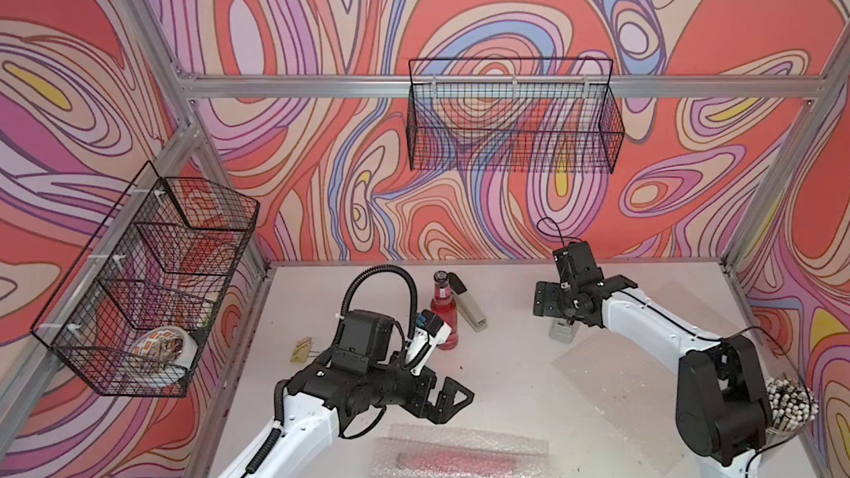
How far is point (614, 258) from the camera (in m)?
1.262
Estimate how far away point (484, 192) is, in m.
1.126
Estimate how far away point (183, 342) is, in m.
0.715
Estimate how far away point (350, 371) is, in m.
0.629
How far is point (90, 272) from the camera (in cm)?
69.5
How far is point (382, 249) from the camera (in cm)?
123.6
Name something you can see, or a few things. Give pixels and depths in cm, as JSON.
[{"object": "patterned bowl in basket", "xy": [164, 353], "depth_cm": 73.2}]
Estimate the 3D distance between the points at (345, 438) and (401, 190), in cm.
63.3
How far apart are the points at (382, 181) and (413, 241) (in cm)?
17.7
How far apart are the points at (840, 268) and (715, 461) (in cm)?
55.4
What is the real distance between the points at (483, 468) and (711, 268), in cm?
80.4
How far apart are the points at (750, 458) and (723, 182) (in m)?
0.731
